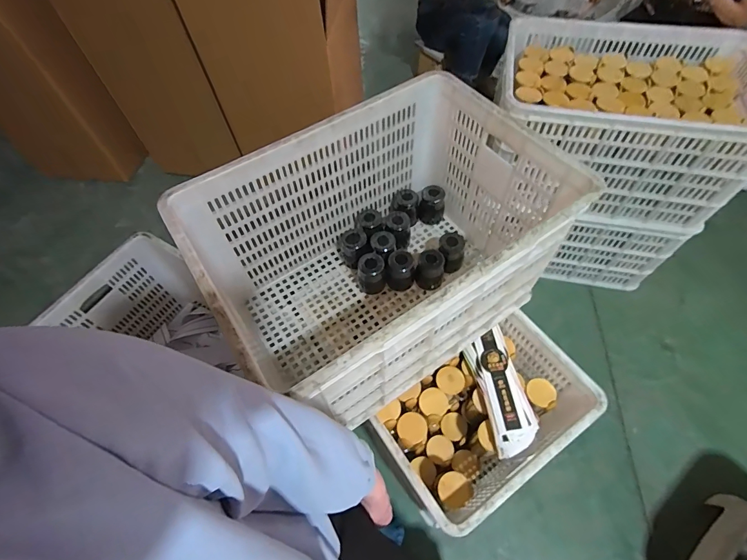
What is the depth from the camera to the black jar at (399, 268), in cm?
89.1
